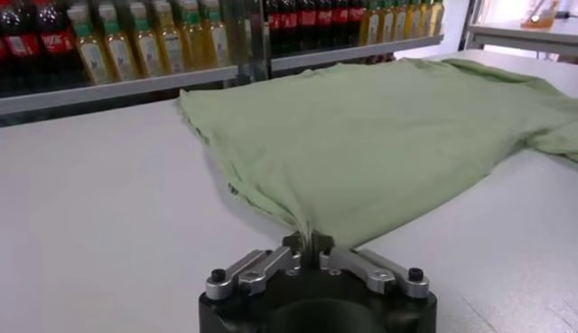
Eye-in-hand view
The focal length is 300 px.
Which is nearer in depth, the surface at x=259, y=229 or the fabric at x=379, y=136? surface at x=259, y=229
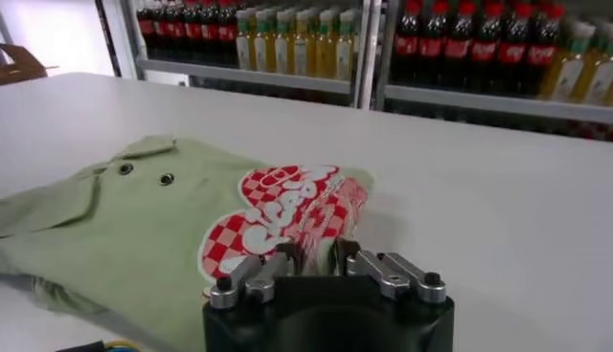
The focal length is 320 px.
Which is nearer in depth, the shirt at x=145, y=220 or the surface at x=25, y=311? surface at x=25, y=311
